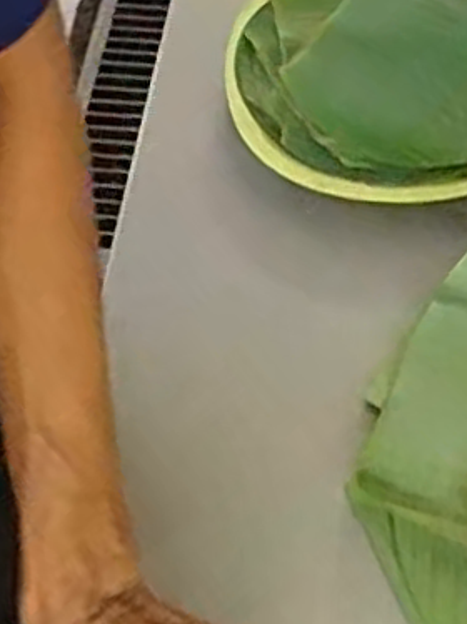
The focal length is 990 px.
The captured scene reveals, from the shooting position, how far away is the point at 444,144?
0.696 meters

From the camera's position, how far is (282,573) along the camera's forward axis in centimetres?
58.7

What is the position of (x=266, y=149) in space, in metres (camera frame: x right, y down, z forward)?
(0.023, -0.117, 0.707)

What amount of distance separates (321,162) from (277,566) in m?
0.272

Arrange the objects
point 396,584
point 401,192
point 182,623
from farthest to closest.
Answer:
point 401,192
point 396,584
point 182,623

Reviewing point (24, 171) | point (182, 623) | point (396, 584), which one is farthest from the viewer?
point (396, 584)

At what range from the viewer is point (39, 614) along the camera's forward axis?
47.6 centimetres

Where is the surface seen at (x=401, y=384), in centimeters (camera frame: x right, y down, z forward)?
(10.6, 4.5, 63.2)

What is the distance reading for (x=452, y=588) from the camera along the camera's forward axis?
0.569m

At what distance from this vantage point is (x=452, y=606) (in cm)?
56.6

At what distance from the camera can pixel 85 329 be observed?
0.469m

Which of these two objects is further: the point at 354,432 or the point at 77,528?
the point at 354,432

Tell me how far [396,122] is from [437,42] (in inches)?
4.30

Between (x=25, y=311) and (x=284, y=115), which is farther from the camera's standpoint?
(x=284, y=115)

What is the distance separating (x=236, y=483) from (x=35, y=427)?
0.589 ft

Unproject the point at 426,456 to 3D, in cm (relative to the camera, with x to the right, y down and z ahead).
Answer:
(11.6, 8.6, 60.5)

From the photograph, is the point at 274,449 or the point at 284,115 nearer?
the point at 274,449

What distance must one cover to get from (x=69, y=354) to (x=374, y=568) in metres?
0.232

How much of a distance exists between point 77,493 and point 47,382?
5.4 cm

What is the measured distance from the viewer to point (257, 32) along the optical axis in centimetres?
75.6

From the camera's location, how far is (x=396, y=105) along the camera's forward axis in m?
0.731

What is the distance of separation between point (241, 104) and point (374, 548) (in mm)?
327

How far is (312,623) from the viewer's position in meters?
0.574
